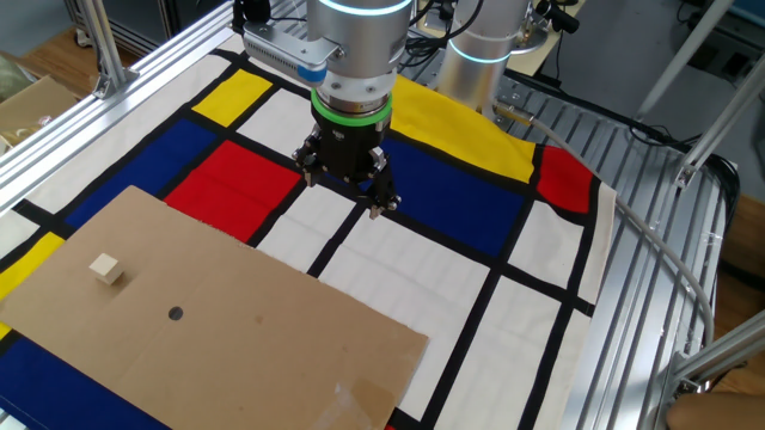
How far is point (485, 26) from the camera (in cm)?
95.9
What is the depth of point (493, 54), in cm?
100.4
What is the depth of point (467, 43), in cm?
99.9
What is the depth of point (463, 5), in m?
0.974
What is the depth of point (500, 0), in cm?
92.1
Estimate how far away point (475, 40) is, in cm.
98.6
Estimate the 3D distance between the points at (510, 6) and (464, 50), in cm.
12.0
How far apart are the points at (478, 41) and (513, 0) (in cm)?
9.4
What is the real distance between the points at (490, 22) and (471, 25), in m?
0.037
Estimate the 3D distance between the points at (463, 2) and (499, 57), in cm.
12.1
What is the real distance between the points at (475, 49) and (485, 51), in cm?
2.0
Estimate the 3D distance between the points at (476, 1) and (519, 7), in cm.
7.5
